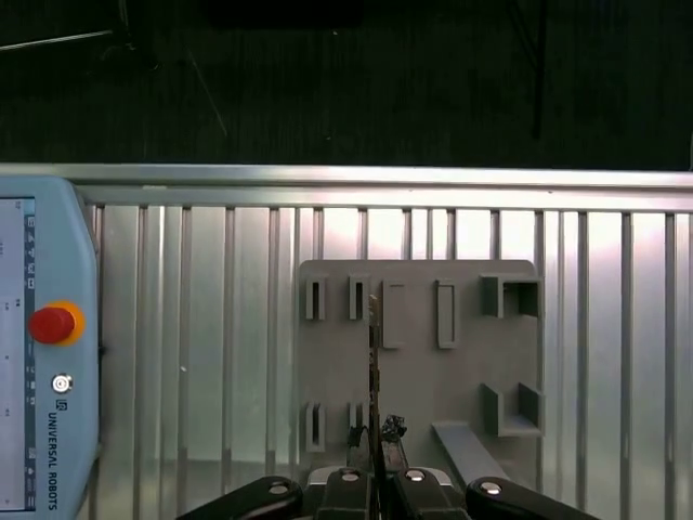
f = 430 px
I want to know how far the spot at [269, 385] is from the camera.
0.38 m
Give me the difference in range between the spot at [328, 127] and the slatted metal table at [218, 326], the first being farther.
0.81 m
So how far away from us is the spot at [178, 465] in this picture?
0.38 m
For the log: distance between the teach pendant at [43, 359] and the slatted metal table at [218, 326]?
0.14 m
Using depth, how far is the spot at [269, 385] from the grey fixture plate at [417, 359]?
0.13 m
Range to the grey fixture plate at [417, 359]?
0.37 m
